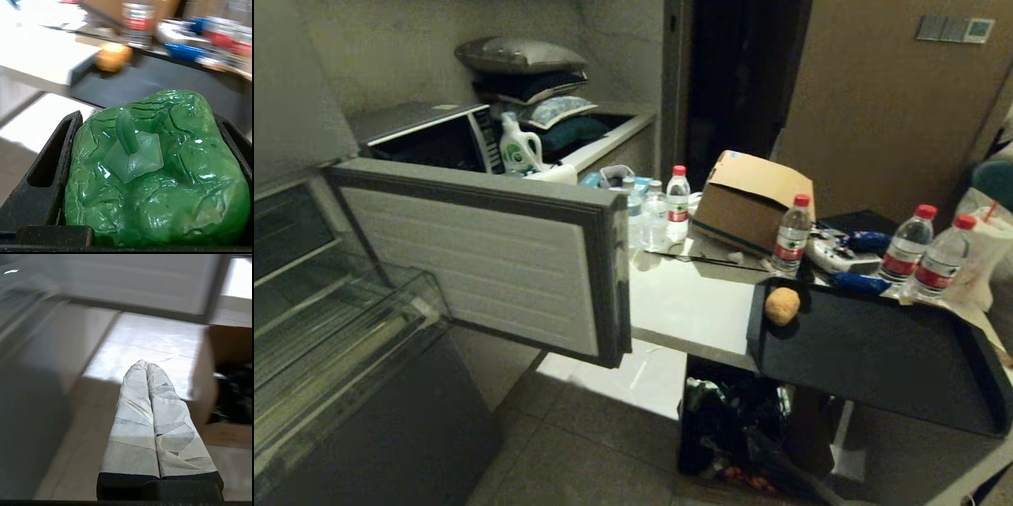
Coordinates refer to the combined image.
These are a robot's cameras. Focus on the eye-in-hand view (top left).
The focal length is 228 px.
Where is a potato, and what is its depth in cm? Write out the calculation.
Location: (112, 56)
Edge pixels: (110, 72), (116, 43)
Span in the image = √((116 - 110)² + (72 - 43)²) = 30 px
Physical span ≈ 7.7 cm
Depth = focal length · physical span / span in the image = 228 · 7.7 / 30 = 58.5 cm
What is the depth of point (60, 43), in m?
0.704
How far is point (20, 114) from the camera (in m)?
1.648
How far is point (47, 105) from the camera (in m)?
1.765
